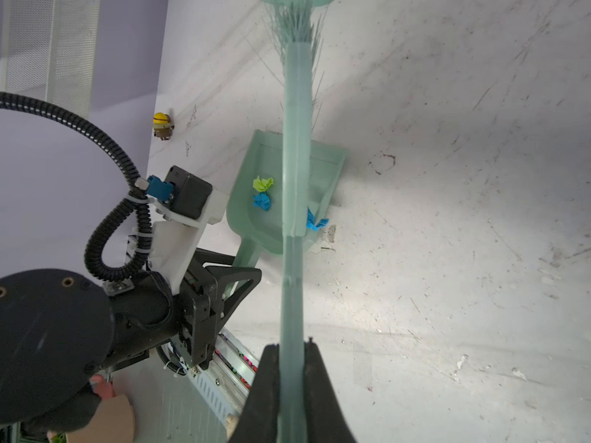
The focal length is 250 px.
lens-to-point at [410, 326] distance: 224 millimeters
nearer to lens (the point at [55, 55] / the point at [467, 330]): the point at [467, 330]
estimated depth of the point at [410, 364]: 224 millimeters
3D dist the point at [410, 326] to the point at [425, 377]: 39 millimeters
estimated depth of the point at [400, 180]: 230 millimeters
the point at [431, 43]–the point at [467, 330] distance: 225 millimeters
